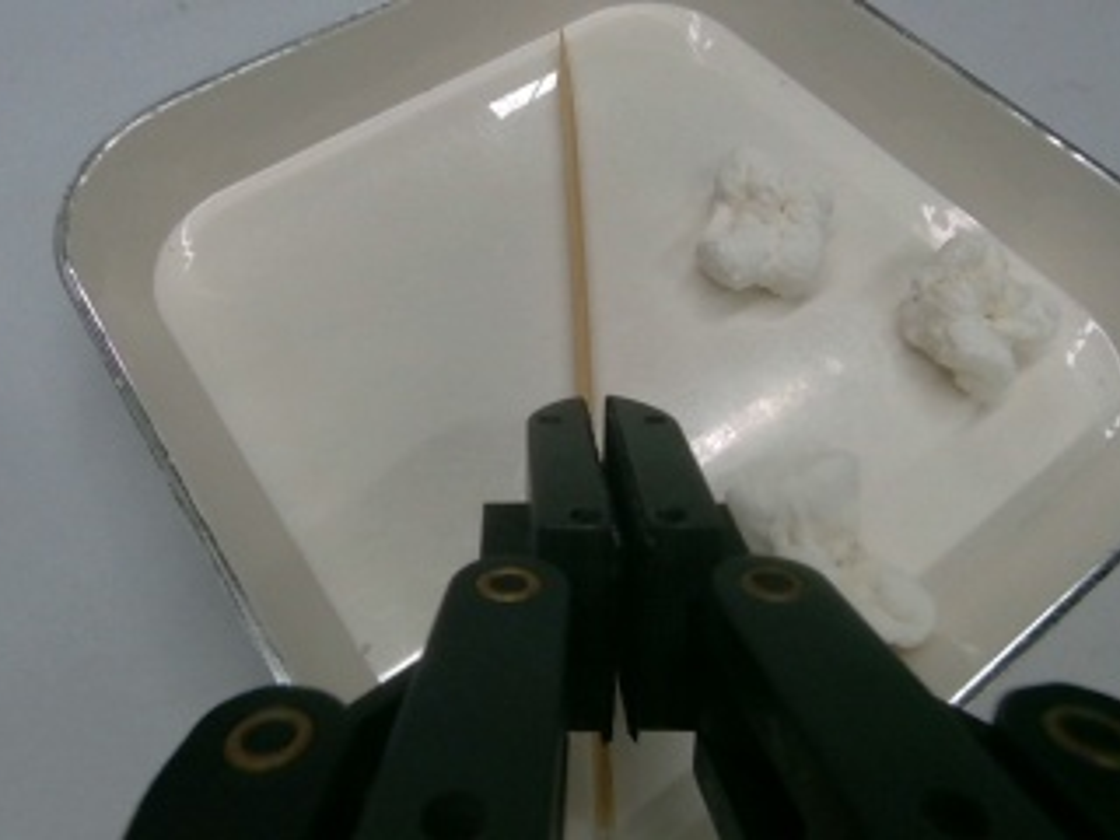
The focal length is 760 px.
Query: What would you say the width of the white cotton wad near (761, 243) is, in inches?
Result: 0.8 in
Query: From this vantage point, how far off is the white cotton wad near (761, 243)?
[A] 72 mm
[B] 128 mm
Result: B
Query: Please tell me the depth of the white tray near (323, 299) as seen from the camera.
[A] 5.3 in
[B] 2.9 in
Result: A
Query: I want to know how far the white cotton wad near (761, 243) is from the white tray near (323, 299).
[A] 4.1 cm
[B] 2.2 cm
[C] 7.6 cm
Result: C
